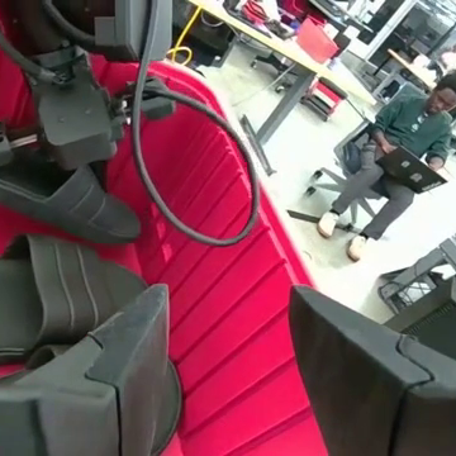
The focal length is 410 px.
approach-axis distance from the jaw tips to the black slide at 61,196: 10.7 inches
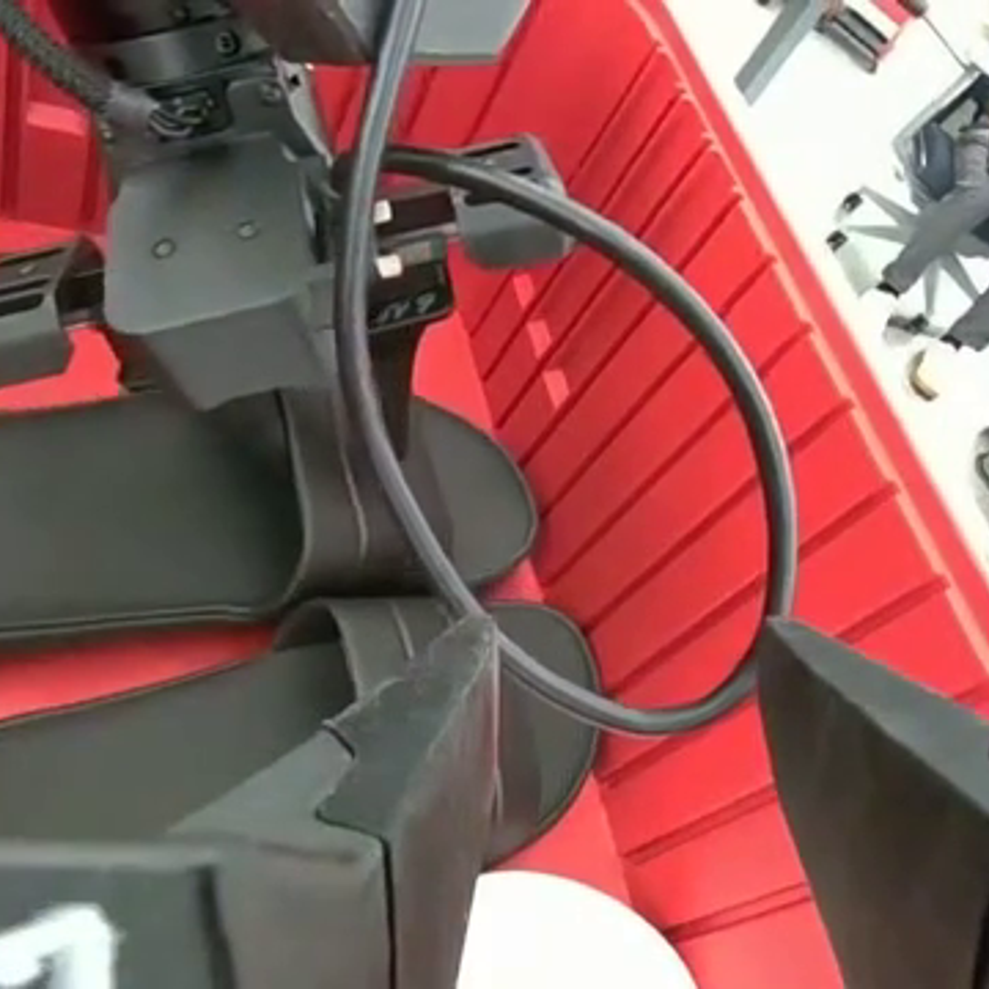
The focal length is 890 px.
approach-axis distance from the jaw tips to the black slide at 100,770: 5.1 inches
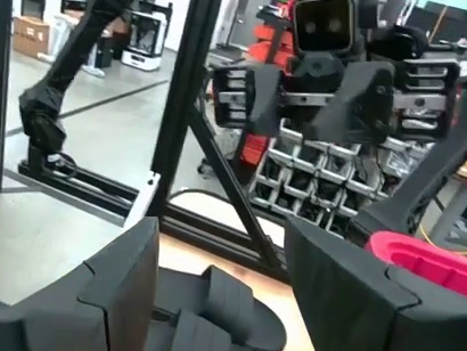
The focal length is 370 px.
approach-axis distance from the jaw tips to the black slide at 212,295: 10.8 inches
